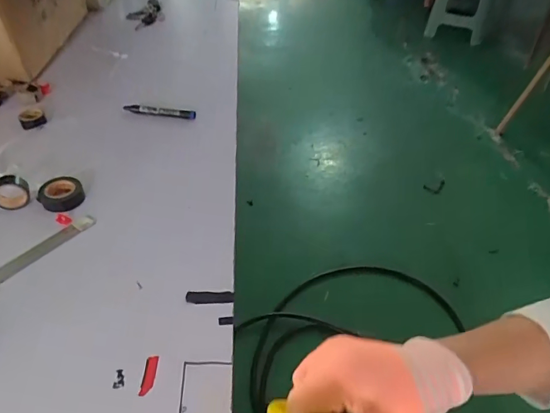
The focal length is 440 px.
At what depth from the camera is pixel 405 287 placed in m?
1.279

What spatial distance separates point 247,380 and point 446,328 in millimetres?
585

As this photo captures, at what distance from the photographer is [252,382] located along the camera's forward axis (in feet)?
3.435

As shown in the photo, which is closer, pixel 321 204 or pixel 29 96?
pixel 29 96

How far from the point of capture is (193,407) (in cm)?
36.7

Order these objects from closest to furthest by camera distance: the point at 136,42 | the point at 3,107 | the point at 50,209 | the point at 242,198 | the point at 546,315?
1. the point at 546,315
2. the point at 50,209
3. the point at 3,107
4. the point at 136,42
5. the point at 242,198

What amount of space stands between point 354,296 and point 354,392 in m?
1.019

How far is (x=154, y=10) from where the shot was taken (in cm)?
114.0

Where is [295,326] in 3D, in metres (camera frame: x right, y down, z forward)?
(0.058, 0.340, 1.227)

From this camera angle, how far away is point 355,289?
1294 millimetres

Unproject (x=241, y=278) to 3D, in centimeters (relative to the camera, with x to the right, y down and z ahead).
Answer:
(-12.6, 27.0, 162.8)

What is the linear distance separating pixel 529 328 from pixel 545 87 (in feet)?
6.180

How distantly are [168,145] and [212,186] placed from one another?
129 mm

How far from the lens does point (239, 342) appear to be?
1136 mm

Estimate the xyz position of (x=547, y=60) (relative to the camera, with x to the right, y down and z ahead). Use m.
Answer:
(1.087, -0.581, 1.819)

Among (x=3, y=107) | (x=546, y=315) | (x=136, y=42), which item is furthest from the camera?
(x=136, y=42)

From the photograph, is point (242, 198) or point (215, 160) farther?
point (242, 198)

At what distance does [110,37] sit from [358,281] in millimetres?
982

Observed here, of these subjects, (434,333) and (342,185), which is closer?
(434,333)

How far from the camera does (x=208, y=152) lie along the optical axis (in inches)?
32.25

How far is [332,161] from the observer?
76.52 inches

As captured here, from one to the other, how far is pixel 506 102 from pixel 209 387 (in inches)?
90.22

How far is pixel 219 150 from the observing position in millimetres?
823
